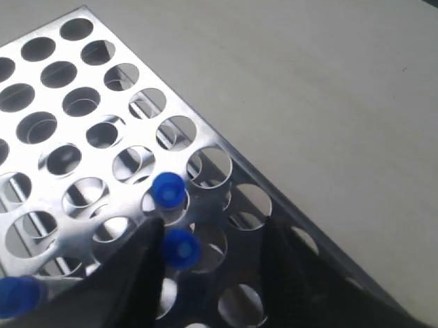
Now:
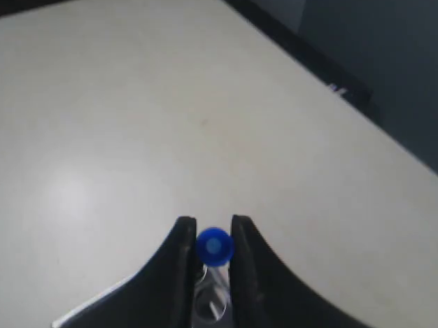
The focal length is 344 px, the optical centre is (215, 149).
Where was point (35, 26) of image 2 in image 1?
out of view
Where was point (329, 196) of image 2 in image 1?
[263, 13]
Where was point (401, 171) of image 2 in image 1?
out of view
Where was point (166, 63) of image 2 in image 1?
out of view
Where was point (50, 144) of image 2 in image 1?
out of view
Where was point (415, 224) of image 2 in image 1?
[354, 25]
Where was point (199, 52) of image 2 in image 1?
out of view
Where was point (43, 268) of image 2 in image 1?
out of view
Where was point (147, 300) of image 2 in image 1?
on the gripper
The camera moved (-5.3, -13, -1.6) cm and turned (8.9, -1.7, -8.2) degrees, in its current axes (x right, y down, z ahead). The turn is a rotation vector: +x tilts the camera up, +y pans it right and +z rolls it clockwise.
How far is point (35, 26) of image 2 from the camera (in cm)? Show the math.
In image 1: out of view, so can't triangulate
Estimated depth ≈ 60.5 cm
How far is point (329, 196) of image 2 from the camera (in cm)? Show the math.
In image 1: (263, 13)
Lens distortion: small
Without the rotation = (263, 13) rotated by (-8.9, 1.7, 8.2) degrees = (285, 79)
Parallax in y = 79 - 196 = -117 px
Pixels from centre = 79 - 149 = -70 px
Depth = (focal length · move down - pixels from centre · move ahead) / parallax = (344 · (-13) - (-70) · (-1.6)) / (-117) = (-4472 - 112) / (-117) = -4584 / (-117) = 39.2 cm
